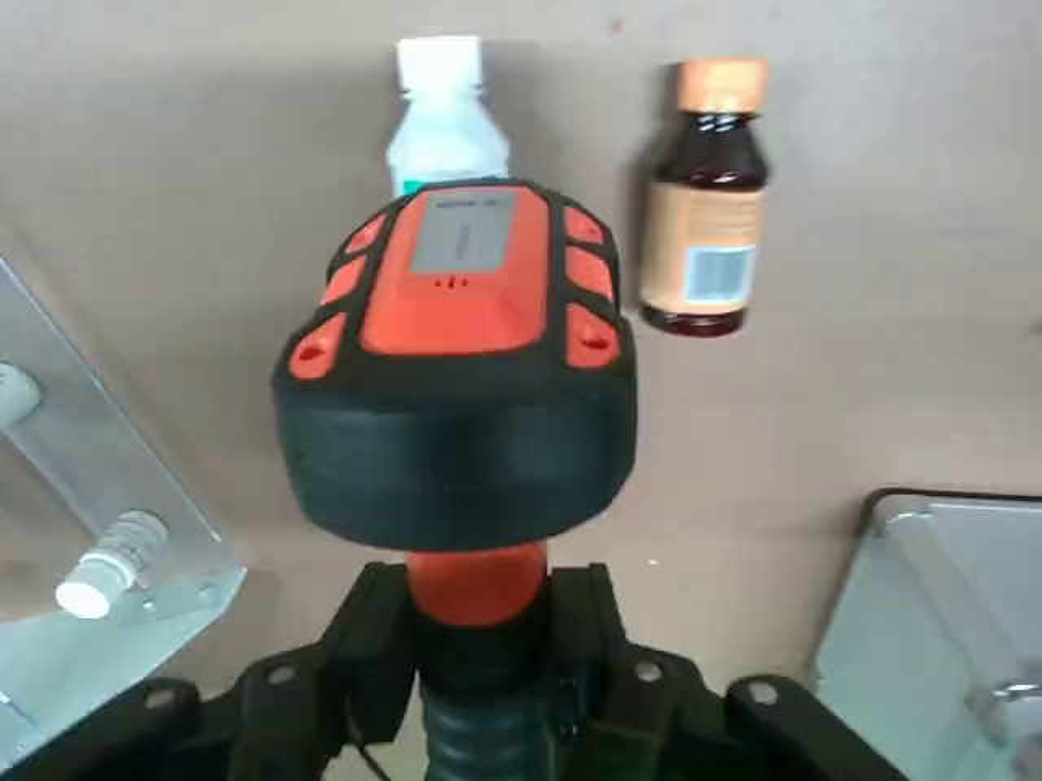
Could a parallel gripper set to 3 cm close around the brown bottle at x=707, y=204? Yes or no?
no

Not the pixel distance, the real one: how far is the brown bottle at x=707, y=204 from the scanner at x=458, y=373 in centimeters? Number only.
17.0

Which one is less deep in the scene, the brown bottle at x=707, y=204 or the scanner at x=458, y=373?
scanner

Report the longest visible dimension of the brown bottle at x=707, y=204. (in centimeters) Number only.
9.8

